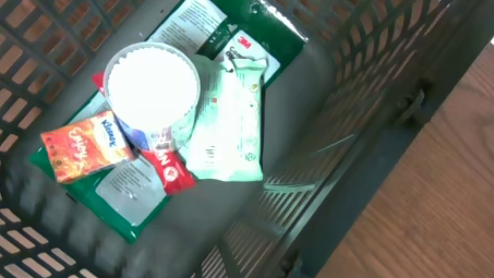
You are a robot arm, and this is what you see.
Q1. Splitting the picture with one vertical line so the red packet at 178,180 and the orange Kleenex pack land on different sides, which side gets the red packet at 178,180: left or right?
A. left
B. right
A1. B

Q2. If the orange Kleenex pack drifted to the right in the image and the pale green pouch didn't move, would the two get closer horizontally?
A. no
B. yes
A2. B

